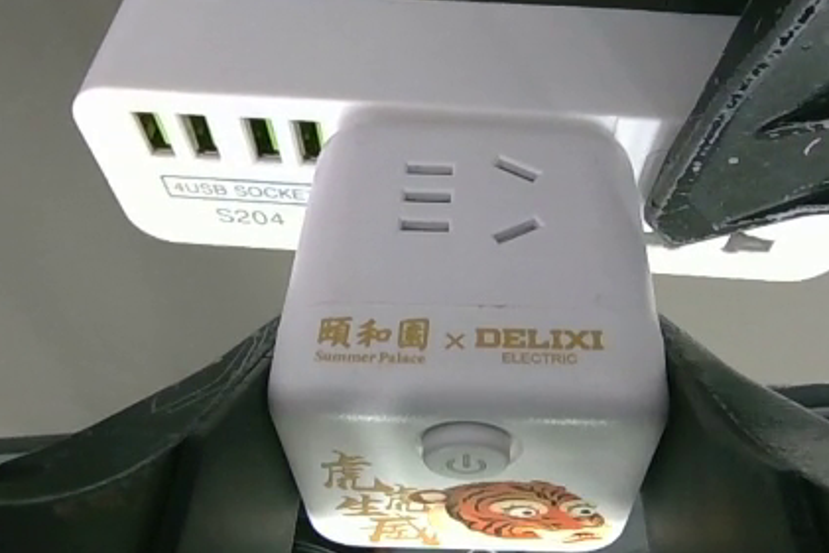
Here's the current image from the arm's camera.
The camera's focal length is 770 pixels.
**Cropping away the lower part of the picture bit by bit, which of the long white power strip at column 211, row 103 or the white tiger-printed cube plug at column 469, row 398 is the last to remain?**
The long white power strip.

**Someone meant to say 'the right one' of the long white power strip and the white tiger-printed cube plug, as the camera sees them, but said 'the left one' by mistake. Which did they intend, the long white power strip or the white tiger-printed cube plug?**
The white tiger-printed cube plug.

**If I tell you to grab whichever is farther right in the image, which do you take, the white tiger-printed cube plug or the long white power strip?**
The white tiger-printed cube plug.

